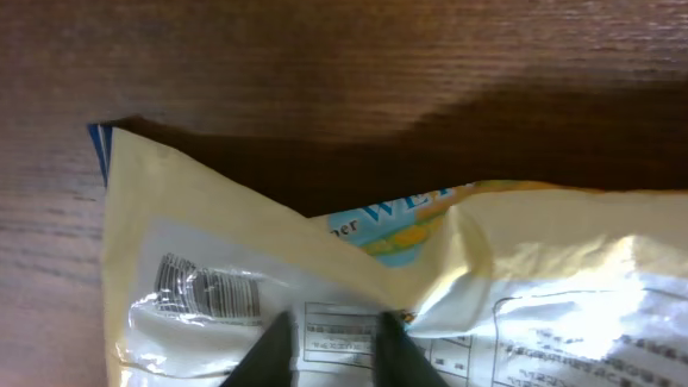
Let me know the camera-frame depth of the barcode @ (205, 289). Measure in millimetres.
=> roughly 91 mm
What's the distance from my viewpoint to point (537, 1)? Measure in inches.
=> roughly 3 in
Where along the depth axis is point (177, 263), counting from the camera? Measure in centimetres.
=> roughly 9 cm
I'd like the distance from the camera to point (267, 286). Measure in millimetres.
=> roughly 87 mm
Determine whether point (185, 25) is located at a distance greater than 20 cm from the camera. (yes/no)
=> no
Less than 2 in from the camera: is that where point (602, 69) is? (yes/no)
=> no
